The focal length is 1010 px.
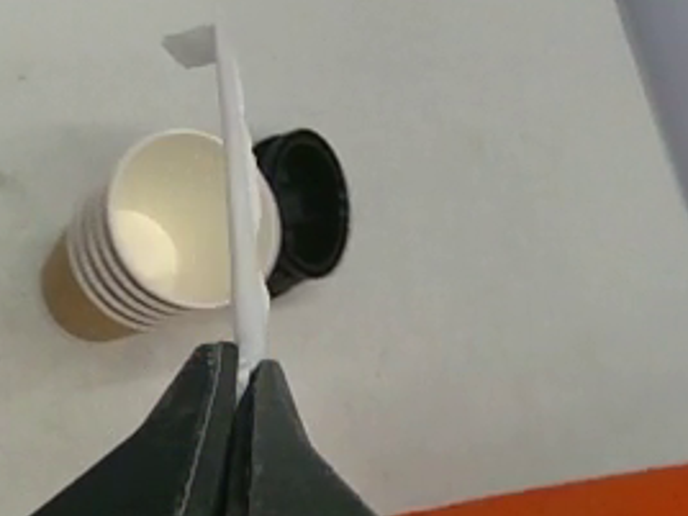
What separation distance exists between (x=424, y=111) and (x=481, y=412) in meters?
0.234

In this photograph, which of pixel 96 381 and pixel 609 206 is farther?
pixel 609 206

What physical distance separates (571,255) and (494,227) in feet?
0.269

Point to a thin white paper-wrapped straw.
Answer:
[234, 186]

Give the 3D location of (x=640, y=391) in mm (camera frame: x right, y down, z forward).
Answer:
(238, 108, 833)

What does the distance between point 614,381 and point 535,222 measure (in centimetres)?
14.2

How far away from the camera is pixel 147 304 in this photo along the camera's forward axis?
0.467 metres

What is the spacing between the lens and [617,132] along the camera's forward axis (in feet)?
3.023

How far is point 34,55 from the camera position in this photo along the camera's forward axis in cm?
61.3

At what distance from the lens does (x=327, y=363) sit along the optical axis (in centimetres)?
66.8

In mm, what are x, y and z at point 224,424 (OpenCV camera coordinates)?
(-13, 18, 111)

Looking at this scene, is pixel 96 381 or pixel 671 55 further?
pixel 671 55

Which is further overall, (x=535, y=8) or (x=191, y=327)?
(x=535, y=8)

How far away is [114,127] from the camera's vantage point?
63.0cm

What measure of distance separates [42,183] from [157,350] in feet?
0.397

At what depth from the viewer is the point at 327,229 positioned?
63.2cm

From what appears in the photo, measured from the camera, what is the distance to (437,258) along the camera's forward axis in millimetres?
752

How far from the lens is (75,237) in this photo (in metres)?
0.497
